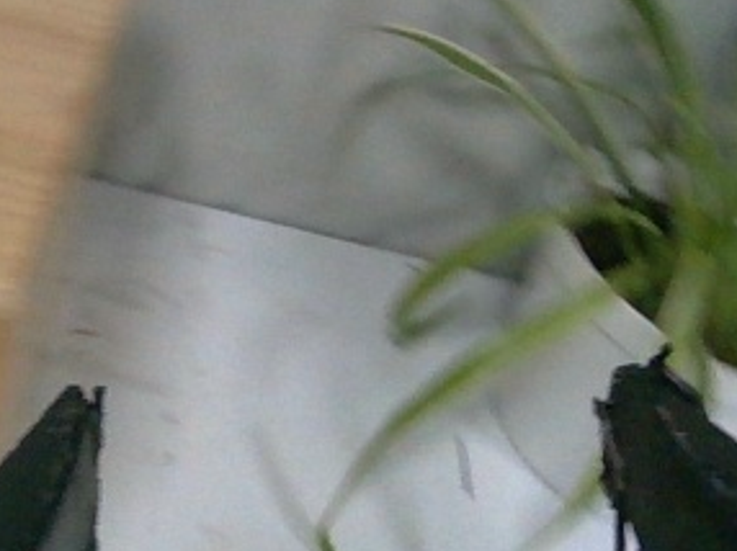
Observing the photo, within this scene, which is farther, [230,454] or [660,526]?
[230,454]

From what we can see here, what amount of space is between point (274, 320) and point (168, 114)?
0.451 feet

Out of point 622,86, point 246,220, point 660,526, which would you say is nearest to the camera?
point 660,526

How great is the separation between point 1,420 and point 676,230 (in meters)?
0.411

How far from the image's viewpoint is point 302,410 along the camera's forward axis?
570 mm

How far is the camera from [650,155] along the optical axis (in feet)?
1.964

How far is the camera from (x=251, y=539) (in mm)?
496

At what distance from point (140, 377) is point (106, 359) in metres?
0.020

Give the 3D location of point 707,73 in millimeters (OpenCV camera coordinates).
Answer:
(179, -109, 569)

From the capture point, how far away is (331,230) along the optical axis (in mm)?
653

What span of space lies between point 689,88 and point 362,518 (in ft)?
0.909

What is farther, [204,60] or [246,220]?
[246,220]

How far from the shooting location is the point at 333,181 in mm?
623

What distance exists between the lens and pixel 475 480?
58.6 cm

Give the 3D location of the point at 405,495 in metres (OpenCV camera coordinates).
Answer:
(0.017, 0.114, 0.557)

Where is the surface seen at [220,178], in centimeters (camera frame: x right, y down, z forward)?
(-9.1, -5.9, 62.4)

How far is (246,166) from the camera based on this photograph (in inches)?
24.26

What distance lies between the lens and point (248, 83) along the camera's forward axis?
0.575 metres

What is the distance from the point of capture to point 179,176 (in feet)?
2.042

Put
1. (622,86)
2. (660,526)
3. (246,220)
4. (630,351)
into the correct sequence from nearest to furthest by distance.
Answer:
(660,526)
(630,351)
(622,86)
(246,220)

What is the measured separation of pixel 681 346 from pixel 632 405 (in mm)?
412

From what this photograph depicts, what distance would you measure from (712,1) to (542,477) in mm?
267
